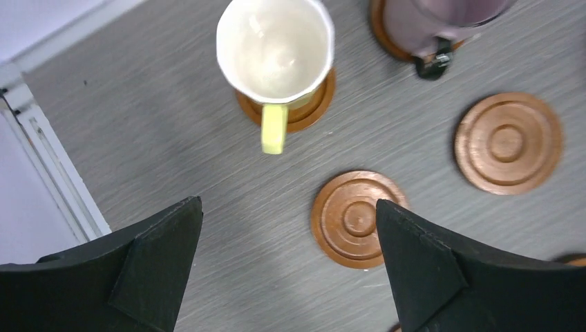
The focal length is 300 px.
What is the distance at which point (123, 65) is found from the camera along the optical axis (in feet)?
1.11

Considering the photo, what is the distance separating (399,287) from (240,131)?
0.26 metres

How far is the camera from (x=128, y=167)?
34.6 cm

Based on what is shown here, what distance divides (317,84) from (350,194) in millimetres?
155

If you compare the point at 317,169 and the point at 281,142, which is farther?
the point at 317,169

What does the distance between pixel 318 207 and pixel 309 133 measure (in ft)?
0.27

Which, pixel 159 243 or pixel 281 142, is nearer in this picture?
pixel 159 243

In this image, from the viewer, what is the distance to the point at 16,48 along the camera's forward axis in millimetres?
336

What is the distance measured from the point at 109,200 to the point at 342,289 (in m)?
0.29

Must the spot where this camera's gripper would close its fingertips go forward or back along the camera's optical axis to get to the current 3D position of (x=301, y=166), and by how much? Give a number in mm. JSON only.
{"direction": "forward", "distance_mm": 187}

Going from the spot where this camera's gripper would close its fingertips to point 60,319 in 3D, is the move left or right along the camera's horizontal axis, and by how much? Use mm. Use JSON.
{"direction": "left", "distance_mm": 45}

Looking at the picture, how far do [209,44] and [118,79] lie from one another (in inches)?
4.42

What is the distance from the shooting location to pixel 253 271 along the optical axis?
1.143 ft

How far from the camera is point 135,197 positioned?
34.8cm

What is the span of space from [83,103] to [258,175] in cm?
21.9

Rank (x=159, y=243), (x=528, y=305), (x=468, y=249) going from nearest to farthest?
(x=528, y=305) → (x=468, y=249) → (x=159, y=243)

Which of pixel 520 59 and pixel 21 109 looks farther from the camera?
pixel 21 109

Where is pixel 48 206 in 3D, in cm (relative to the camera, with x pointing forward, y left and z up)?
(34.9, 28.9, -4.5)

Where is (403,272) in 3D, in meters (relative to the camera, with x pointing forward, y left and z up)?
(0.112, -0.042, -0.040)

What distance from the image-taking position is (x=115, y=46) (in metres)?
0.34

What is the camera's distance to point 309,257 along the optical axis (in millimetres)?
344

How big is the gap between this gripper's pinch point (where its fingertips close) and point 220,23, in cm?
14.1

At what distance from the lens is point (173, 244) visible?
0.12 metres

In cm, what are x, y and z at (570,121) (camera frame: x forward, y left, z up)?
(31.8, -29.9, 5.0)

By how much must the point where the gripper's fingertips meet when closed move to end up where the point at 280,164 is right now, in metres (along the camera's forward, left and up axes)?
(0.188, 0.011, 0.022)

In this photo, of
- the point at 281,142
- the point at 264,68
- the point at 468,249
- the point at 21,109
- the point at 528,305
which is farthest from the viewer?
the point at 21,109

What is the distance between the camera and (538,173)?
0.32 meters
